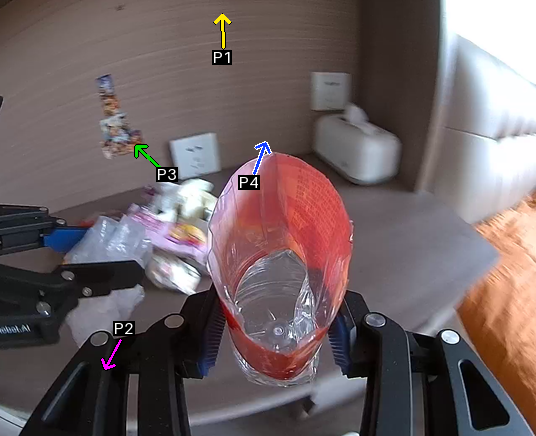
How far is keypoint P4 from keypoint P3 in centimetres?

26.3 centimetres.

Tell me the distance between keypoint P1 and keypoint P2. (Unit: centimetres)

49.0 centimetres.

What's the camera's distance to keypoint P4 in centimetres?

52.1 centimetres.

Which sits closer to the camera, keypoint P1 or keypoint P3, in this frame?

Keypoint P1.

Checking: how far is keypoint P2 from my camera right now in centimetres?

5.3 centimetres.

